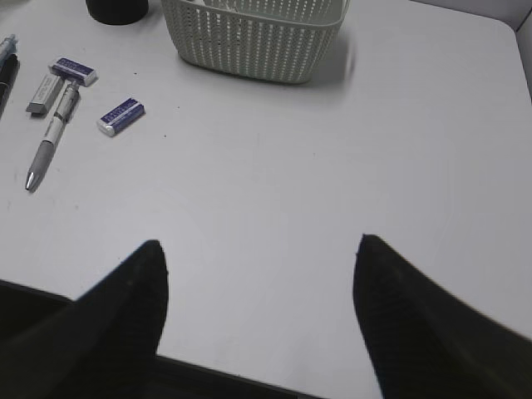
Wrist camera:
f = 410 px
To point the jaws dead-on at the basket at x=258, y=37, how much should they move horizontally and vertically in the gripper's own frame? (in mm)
2 mm to the right and 34 mm up.

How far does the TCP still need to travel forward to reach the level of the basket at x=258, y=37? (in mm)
Roughly 362 mm.

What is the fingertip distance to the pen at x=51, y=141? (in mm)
Roughly 361 mm.

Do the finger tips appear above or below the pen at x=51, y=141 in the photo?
Below.

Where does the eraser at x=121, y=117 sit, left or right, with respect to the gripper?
Left.

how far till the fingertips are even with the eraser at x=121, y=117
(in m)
Roughly 0.322 m.

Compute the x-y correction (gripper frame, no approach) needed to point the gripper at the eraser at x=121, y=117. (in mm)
142 mm to the left and 41 mm down.

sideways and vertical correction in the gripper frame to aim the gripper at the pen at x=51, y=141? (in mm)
204 mm to the left and 57 mm down.

